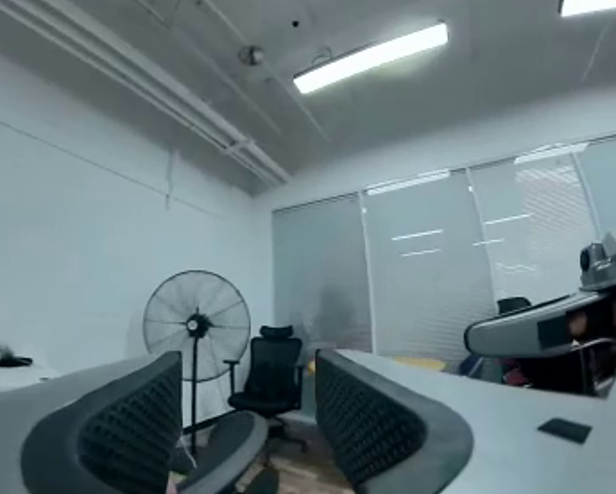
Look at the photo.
Need depth of the point at (414, 204) from the camera.
Around 3.15 m.
Please tell me the depth of the point at (221, 119) as seen from the camera.
It's about 2.46 m away.
Tell me the distance between the point at (317, 317) and the point at (414, 204).
1.78 m
How far is the point at (364, 127) from the point at (45, 303)?
That's roughly 4.02 m.
Depth to the point at (45, 303), please.
I'd say 1.35 m.
